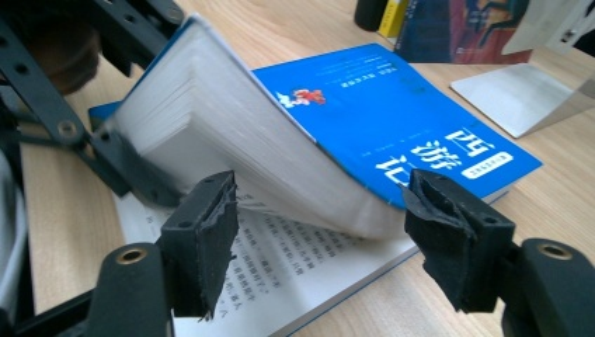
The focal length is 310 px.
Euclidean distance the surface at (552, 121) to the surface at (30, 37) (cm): 37.3
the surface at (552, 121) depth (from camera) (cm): 27.5
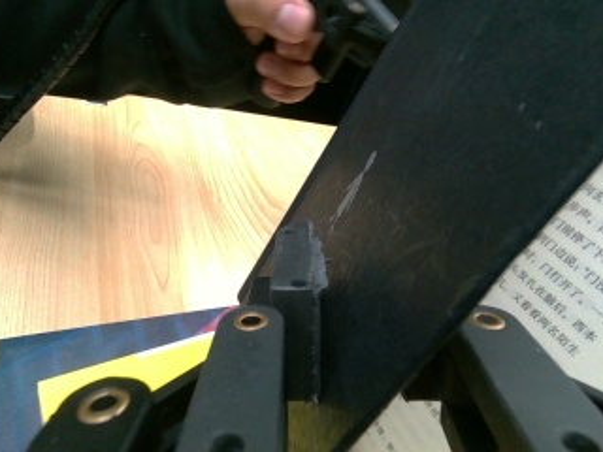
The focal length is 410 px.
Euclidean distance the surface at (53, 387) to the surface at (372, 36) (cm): 20.2
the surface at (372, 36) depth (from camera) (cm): 18.9
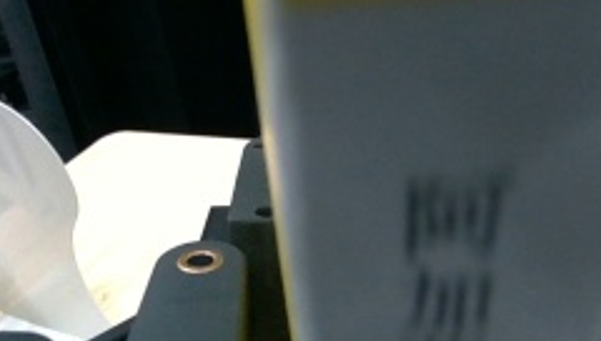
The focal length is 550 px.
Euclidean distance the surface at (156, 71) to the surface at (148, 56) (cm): 4.0
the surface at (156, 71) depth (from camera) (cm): 136.0
